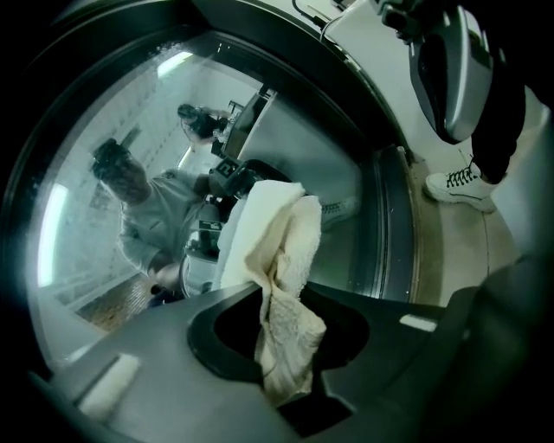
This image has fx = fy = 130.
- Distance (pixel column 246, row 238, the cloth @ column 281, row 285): 43 mm.
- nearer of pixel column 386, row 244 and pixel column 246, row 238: Pixel column 246, row 238.
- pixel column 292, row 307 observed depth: 72 mm.
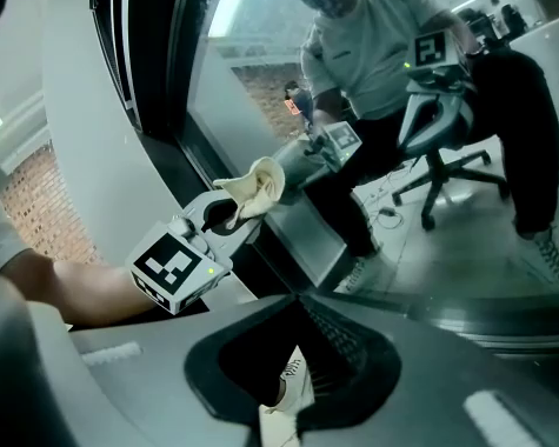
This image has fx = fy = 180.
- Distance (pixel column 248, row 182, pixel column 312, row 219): 553 mm.
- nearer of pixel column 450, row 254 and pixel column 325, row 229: Pixel column 450, row 254.
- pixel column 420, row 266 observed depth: 537 mm.
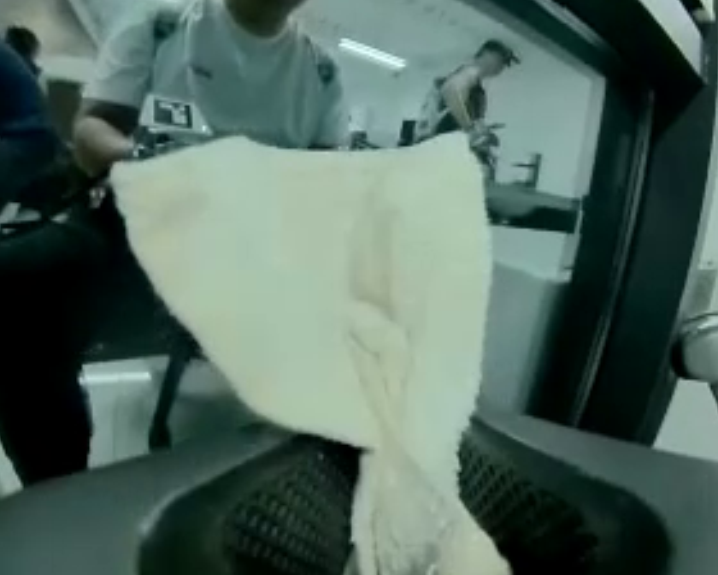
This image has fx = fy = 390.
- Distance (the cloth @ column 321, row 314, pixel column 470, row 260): 38 mm.
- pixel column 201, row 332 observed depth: 87 mm.
